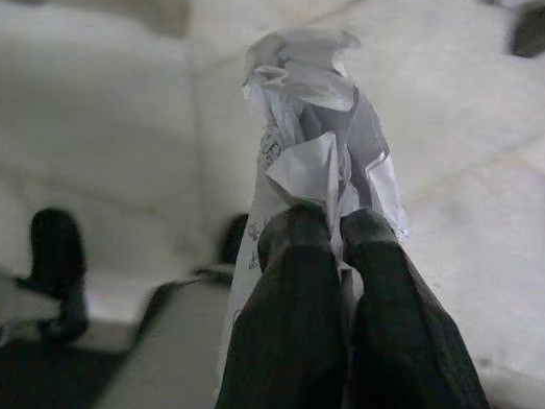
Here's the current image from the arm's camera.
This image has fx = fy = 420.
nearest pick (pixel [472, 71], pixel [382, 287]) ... pixel [382, 287]
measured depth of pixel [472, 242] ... 0.648 meters
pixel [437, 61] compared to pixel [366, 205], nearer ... pixel [366, 205]
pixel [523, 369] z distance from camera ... 0.675 meters
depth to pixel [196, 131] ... 0.635 meters
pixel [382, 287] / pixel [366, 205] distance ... 0.039 meters
